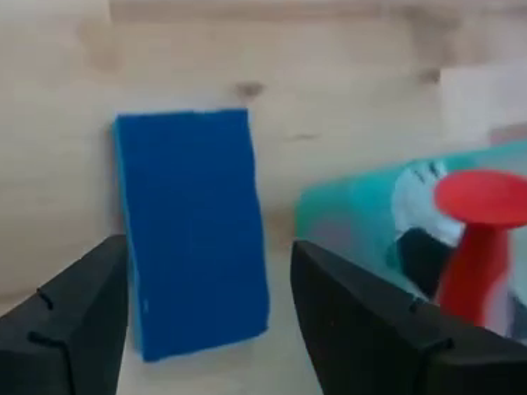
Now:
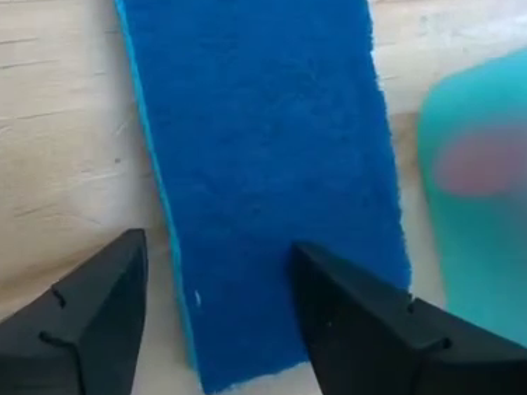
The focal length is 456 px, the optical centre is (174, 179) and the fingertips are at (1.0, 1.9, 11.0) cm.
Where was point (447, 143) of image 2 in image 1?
[311, 224]
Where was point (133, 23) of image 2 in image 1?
[127, 159]
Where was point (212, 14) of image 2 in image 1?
[170, 151]
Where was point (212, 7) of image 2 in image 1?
[171, 148]
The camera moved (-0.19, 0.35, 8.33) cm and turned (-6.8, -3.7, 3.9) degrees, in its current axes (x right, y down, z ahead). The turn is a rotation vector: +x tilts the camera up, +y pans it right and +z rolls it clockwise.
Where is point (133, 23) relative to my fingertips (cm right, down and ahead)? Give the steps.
Same point in image 1: (127, 159)
Lens distortion: small
With the camera's turn undone = (127, 159) rotated by (6.8, 3.7, -3.9) degrees = (153, 107)
Disparity in y = 107 − 23 = 84 px
Pixels from centre = 107 − 179 = -72 px
Depth = (focal length × move down − pixels from centre × move ahead) / disparity = (456 × 0.35 − (-72) × 8.33) / 84 = (159.6 − (-599.76)) / 84 = 759.36 / 84 = 9.0 cm
Right of the camera = (x − centre x) × depth / focal length = (133 − 174) × 9.0 / 456 = -0.8 cm
Down from the camera = (y − centre y) × depth / focal length = (23 − 179) × 9.0 / 456 = -3.1 cm
Offset = (right, down, depth) − fingertips = (-0.8, -3.1, 9.0) − (1.0, 1.9, 11.0) = (-1.8, -5.0, -2.0) cm
If I closed now, would that point be between the fingertips? no
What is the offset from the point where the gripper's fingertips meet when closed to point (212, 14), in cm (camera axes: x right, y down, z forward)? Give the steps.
Same point in image 1: (170, 151)
Lens distortion: small
With the camera's turn undone = (170, 151) rotated by (6.8, 3.7, -3.9) degrees = (196, 95)
Disparity in y = 95 − 14 = 81 px
Pixels from centre = 95 − 179 = -84 px
Depth = (focal length × move down − pixels from centre × move ahead) / disparity = (456 × 0.35 − (-84) × 8.33) / 81 = (159.6 − (-699.72)) / 81 = 859.32 / 81 = 10.6 cm
Right of the camera = (x − centre x) × depth / focal length = (212 − 174) × 10.6 / 456 = 0.9 cm
Down from the camera = (y − centre y) × depth / focal length = (14 − 179) × 10.6 / 456 = -3.8 cm
Offset = (right, down, depth) − fingertips = (0.9, -3.8, 10.6) − (1.0, 1.9, 11.0) = (-0.1, -5.7, -0.4) cm
If I closed now, would that point be between the fingertips? no
